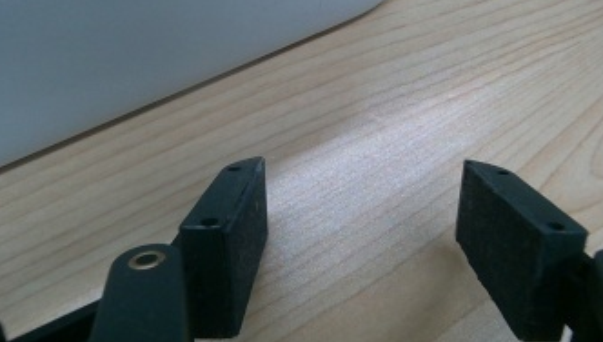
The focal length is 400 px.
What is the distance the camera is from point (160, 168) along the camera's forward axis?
119 mm

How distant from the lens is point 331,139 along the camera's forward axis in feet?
0.41

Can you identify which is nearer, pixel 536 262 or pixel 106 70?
pixel 536 262

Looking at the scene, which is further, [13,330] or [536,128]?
[536,128]

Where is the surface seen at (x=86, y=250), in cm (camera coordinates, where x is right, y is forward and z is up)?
(-5.6, 10.7, -2.1)

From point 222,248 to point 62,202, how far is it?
70mm

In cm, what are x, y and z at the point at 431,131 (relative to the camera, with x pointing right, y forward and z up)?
(4.3, 12.8, 1.3)

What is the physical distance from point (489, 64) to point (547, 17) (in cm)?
4.5

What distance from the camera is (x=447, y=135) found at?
0.419ft

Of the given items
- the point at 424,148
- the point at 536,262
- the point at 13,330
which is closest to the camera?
the point at 536,262

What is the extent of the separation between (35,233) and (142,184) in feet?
0.10

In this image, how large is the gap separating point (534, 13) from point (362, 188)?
0.12m

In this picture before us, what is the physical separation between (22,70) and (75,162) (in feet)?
0.11

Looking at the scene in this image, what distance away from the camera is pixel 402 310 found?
0.10 m

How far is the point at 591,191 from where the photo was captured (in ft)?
0.39

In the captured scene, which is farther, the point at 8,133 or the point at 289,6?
the point at 289,6

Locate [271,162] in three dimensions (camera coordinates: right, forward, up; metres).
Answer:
(-0.009, 0.121, 0.002)

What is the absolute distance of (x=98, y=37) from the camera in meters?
0.10

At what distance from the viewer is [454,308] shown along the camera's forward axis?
0.326 feet

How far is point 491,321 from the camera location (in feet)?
0.32

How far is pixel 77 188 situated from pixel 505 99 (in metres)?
0.14

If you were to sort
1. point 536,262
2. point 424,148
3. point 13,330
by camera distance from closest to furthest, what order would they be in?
point 536,262 → point 13,330 → point 424,148

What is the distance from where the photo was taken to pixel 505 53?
0.15 m
